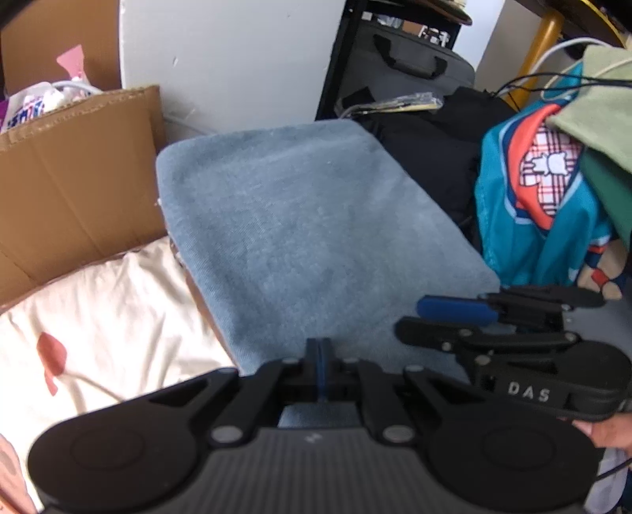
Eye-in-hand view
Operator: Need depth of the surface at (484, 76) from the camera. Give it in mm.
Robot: 1357 millimetres
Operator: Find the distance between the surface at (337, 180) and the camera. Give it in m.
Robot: 0.239 metres
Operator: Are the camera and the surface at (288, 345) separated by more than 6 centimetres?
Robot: Yes
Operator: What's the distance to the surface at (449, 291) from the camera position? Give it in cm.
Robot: 21.5 centimetres
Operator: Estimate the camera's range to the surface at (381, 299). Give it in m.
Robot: 0.185 metres
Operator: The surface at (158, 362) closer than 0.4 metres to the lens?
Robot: Yes
